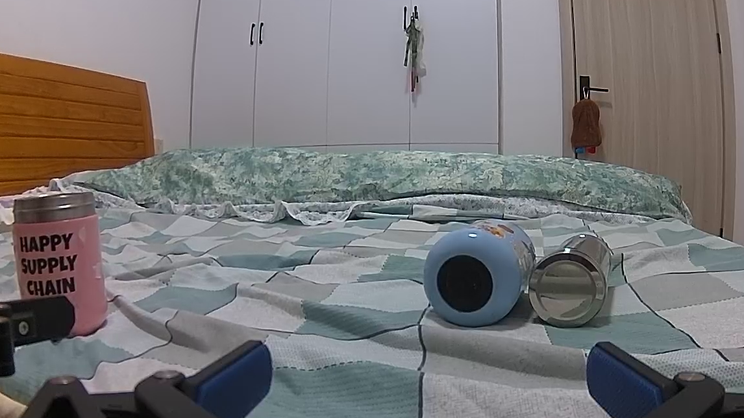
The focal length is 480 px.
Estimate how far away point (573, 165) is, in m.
1.184
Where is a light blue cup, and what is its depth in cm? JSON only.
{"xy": [476, 276], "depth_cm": 37.4}
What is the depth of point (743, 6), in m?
1.893
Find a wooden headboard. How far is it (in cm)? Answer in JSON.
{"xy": [27, 126], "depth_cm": 125.6}
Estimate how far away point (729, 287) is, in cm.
40.8
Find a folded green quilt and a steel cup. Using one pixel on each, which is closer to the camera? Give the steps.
Folded green quilt: at (365, 172), depth ~ 121.7 cm
Steel cup: at (570, 287), depth ~ 37.1 cm
Comparison: 37.1 < 121.7
Answer: steel cup
